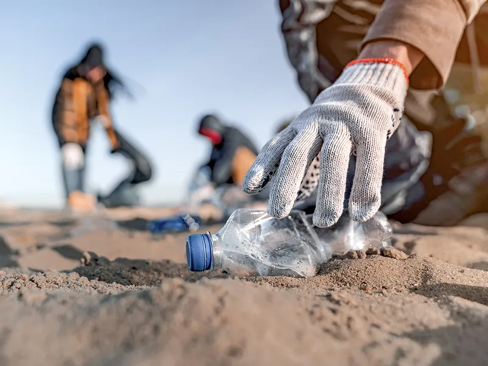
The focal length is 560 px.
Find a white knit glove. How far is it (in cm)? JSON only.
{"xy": [335, 142], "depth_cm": 50.8}
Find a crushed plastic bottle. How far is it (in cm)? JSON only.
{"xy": [281, 243], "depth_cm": 57.6}
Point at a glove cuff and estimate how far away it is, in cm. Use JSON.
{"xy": [376, 74], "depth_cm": 55.3}
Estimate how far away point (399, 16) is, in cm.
59.7
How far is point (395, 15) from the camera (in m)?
0.60
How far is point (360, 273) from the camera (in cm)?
49.2
